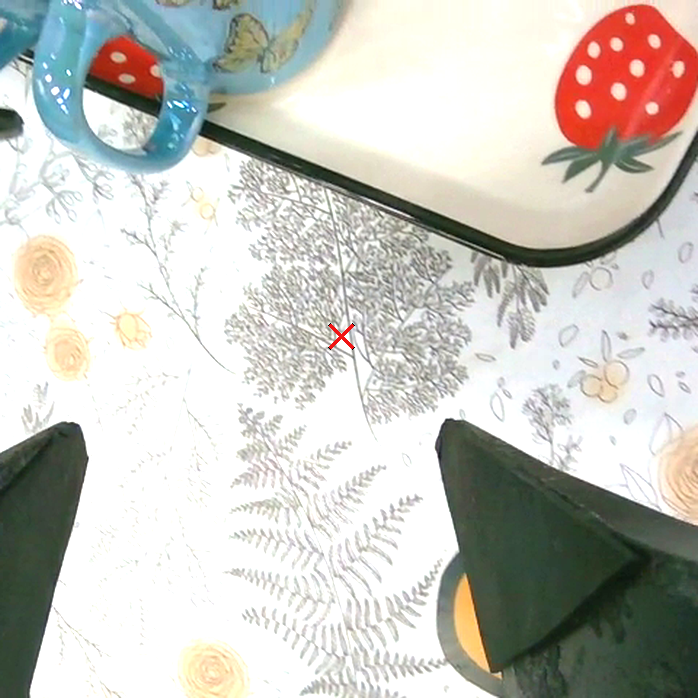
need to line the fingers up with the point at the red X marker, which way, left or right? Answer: right
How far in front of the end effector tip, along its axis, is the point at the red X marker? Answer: 99 mm
